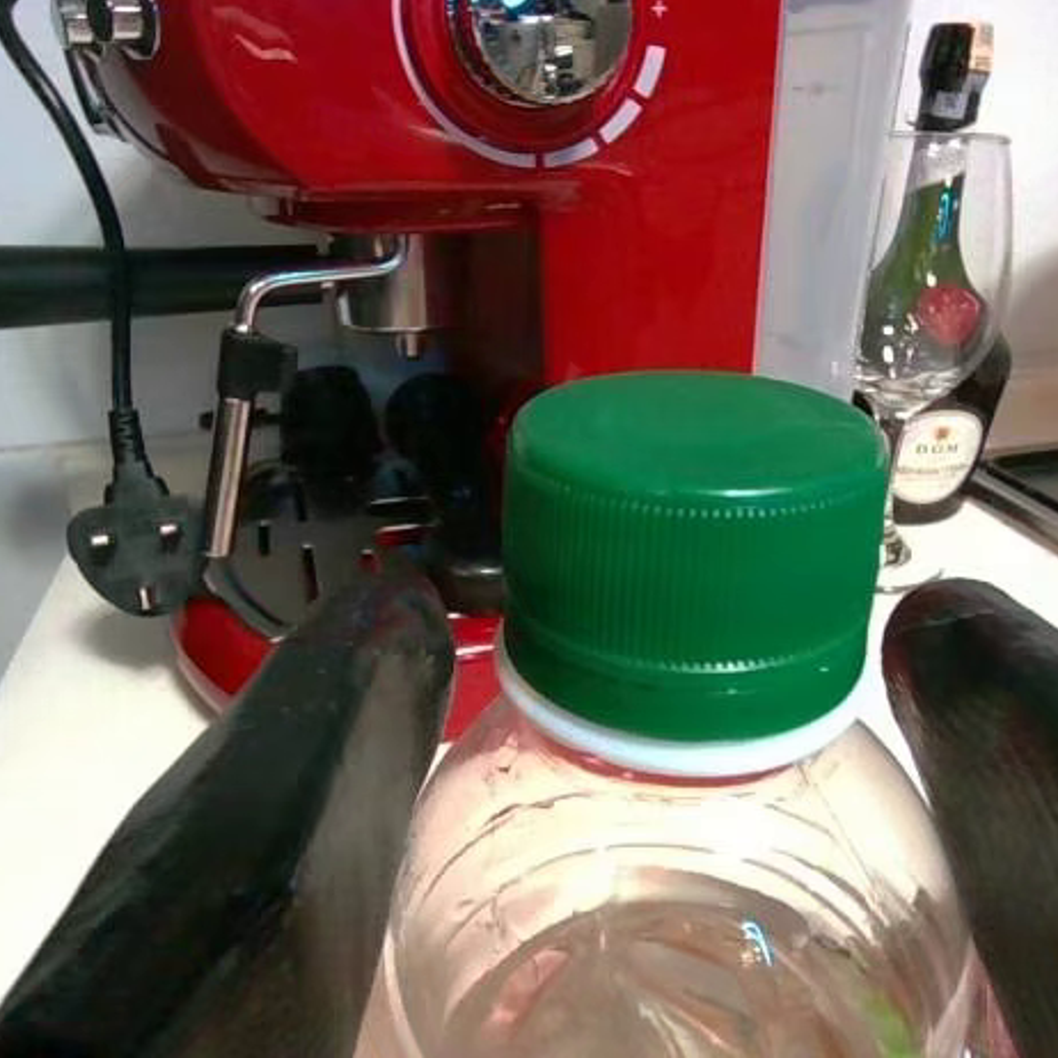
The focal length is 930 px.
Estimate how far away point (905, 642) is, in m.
0.09
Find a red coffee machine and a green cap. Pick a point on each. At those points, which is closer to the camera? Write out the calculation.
Red coffee machine: at (479, 166), depth ≈ 24.5 cm
Green cap: at (688, 562), depth ≈ 6.4 cm
Comparison: 6.4 < 24.5
Closer: green cap
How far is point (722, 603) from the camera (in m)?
0.07
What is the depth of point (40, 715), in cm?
33.0
